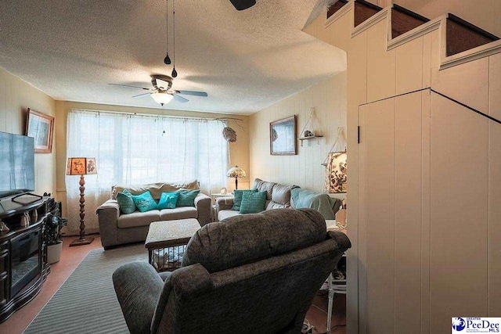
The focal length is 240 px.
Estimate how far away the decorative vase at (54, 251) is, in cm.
314.1
